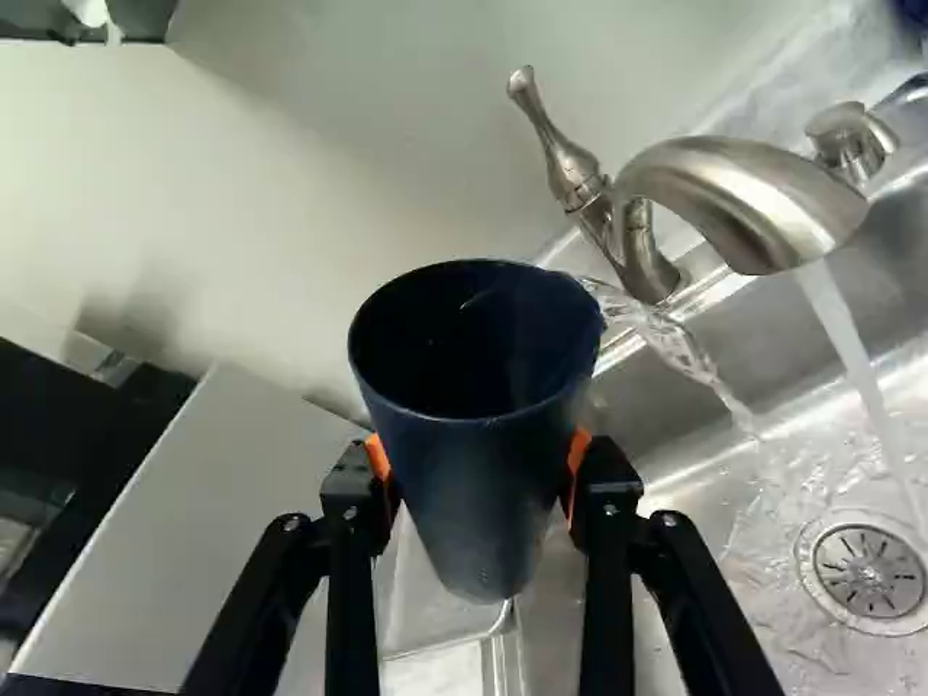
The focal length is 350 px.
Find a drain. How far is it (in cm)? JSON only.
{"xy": [862, 566], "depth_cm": 32.9}
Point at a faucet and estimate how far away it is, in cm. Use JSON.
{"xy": [769, 206], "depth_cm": 14.3}
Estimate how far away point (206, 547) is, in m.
0.356
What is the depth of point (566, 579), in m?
0.397
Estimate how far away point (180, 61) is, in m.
0.325
